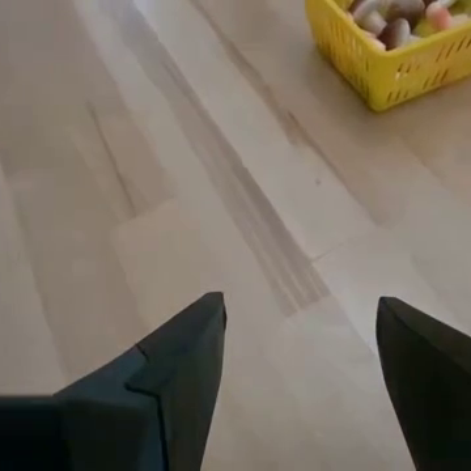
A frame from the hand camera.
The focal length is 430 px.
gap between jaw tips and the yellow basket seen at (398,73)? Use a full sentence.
Measured from the fingertips, the yellow basket seen at (398,73) is 0.187 m away.
